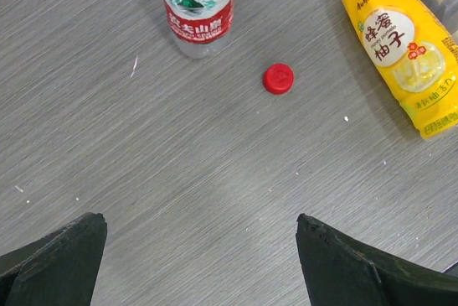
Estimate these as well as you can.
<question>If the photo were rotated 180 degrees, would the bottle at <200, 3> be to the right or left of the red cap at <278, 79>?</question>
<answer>right</answer>
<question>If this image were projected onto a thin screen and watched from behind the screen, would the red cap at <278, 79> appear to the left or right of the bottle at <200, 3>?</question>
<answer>left</answer>
